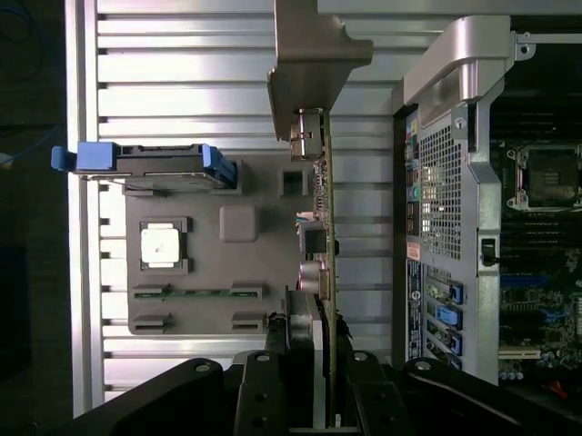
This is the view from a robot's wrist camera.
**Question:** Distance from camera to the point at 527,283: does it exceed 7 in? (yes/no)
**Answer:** Yes.

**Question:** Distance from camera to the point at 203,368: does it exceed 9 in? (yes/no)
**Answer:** No.

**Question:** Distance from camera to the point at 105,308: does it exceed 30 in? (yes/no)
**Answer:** No.

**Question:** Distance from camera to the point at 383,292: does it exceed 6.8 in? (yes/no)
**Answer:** Yes.

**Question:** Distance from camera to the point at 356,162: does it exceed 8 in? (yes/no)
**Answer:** Yes.

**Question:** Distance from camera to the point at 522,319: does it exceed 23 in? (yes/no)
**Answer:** No.

